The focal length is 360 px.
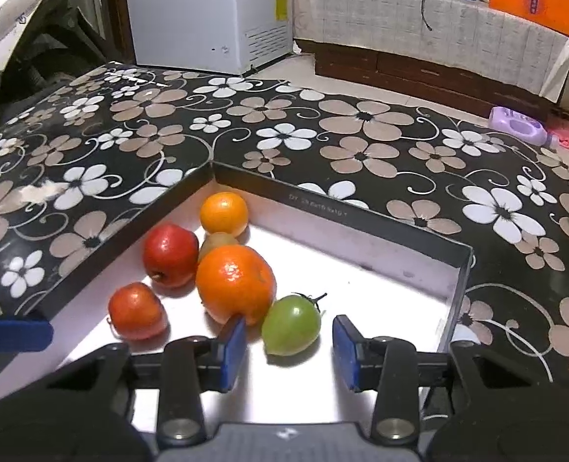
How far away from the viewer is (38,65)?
3.117 feet

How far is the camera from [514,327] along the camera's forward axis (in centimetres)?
18.3

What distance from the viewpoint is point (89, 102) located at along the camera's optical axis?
453mm

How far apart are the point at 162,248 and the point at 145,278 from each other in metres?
0.034

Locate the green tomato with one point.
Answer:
[291,325]

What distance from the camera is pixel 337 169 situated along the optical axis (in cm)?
30.4

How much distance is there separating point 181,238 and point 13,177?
277mm

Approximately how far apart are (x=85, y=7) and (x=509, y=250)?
2412mm

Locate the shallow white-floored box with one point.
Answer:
(461, 271)

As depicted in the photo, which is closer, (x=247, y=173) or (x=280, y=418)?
(x=280, y=418)

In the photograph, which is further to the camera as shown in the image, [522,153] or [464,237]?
[522,153]

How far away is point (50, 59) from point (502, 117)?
68.57 inches

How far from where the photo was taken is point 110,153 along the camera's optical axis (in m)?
0.338

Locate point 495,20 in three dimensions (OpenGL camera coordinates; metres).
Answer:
(0.842, 0.848, -1.108)

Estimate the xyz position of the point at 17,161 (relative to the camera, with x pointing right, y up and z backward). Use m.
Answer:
(-0.318, 0.083, -0.346)

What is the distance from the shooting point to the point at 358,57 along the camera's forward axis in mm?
1571

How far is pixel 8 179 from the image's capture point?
318mm

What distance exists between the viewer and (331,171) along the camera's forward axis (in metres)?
0.301

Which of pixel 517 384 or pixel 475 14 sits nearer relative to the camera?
pixel 517 384
